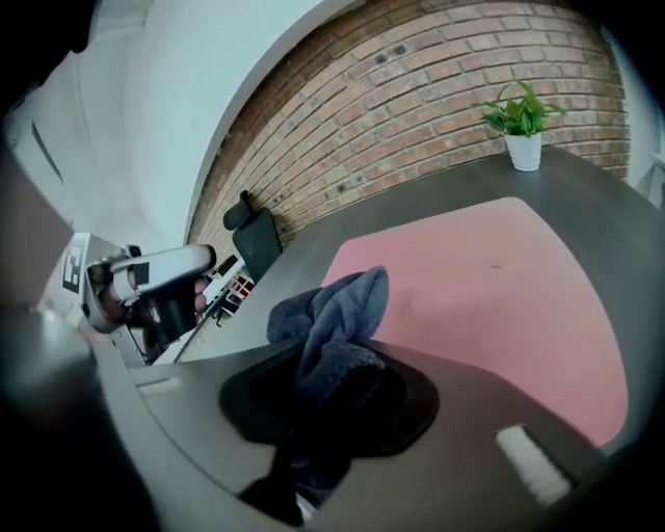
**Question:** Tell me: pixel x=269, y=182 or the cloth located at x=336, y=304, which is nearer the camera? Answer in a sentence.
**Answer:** Measured from the camera, the closer of pixel x=269, y=182 and the cloth located at x=336, y=304 is the cloth located at x=336, y=304.

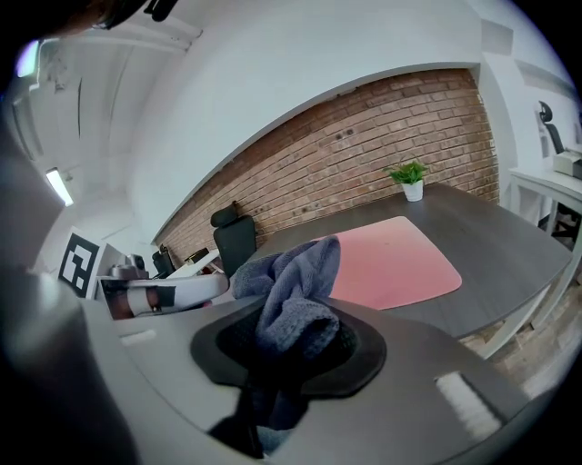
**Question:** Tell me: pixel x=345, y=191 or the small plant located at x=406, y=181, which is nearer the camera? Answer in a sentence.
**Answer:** Measured from the camera, the closer of pixel x=345, y=191 and the small plant located at x=406, y=181 is the small plant located at x=406, y=181.

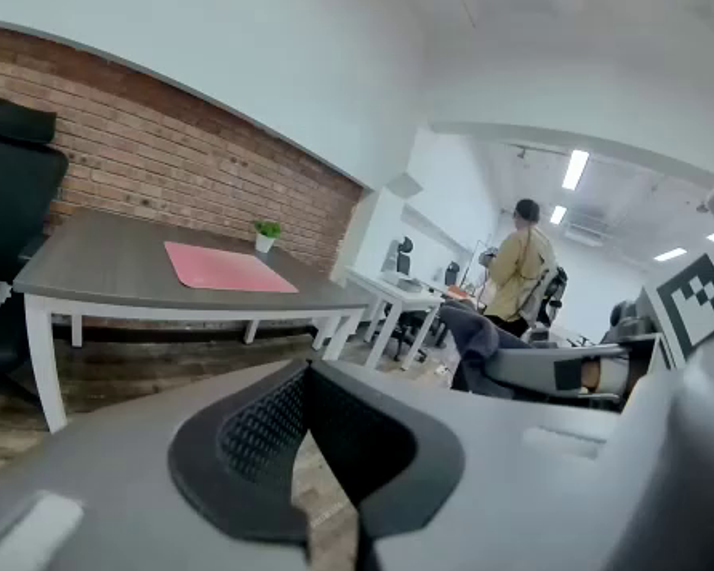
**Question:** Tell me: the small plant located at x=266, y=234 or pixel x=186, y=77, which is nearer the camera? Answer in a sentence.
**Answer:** Measured from the camera, the closer of the small plant located at x=266, y=234 and pixel x=186, y=77 is pixel x=186, y=77.

